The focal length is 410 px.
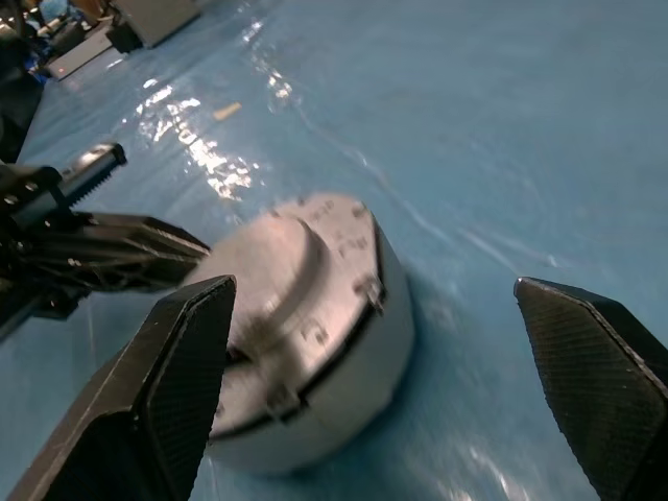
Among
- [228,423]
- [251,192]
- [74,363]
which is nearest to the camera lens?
[228,423]

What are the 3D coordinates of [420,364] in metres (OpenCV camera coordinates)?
(0.031, 0.038, 0.137)

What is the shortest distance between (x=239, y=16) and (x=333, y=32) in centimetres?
29.4

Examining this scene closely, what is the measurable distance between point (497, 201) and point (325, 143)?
12.5cm

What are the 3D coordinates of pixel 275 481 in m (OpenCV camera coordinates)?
(-0.017, 0.074, 0.131)

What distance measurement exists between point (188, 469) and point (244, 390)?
4.1 centimetres

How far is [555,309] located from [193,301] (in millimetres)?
73

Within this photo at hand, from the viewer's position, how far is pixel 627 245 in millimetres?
134

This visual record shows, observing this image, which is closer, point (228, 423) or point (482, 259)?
point (228, 423)

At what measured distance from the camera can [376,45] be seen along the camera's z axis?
32.9cm

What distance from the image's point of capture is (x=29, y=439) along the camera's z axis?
19.1 centimetres

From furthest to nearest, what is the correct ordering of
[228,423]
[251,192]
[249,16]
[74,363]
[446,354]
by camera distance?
[249,16] > [251,192] > [74,363] > [446,354] > [228,423]

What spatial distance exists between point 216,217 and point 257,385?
0.17 metres

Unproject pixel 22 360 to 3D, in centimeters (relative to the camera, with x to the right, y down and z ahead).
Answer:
(-17.8, 6.3, 23.7)

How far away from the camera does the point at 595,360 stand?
0.233 feet

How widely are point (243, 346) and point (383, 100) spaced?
20.3 cm

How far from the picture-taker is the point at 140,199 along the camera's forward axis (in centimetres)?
31.8

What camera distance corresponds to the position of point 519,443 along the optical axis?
110mm

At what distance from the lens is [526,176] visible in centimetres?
17.3

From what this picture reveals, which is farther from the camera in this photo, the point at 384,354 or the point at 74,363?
the point at 74,363

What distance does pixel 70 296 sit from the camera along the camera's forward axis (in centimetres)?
17.5

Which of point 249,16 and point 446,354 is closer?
point 446,354

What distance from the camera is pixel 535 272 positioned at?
142 millimetres
